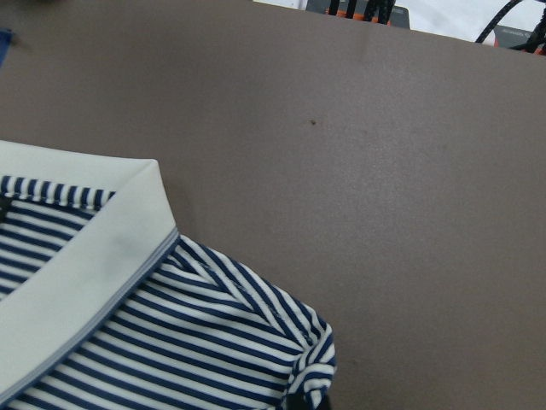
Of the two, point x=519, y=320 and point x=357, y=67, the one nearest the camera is point x=519, y=320.
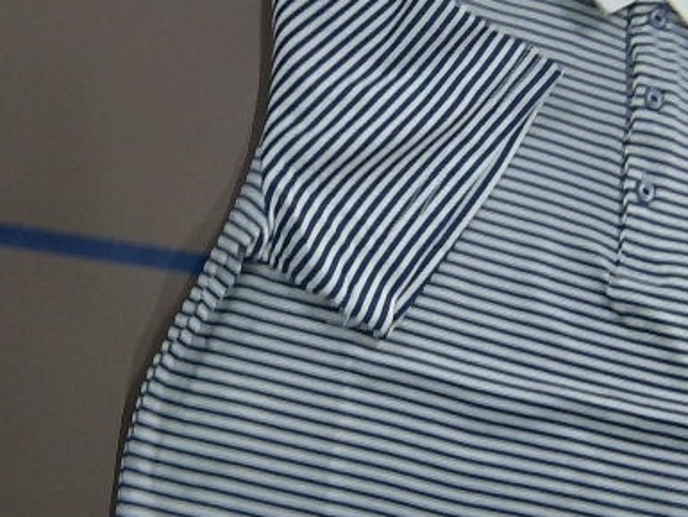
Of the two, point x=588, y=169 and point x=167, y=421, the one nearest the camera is point x=167, y=421.
